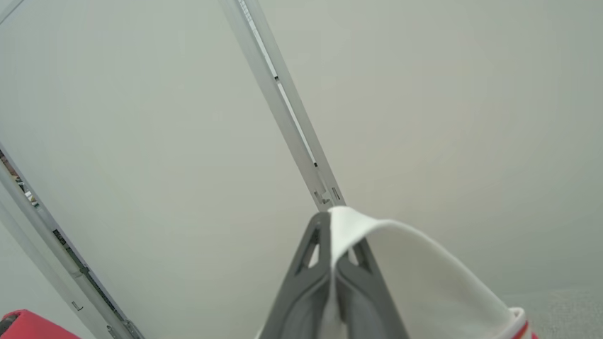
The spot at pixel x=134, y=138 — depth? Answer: 96.1cm.
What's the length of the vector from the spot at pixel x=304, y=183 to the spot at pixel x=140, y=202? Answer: 51.5cm.
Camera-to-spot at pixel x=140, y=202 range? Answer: 104.0cm.
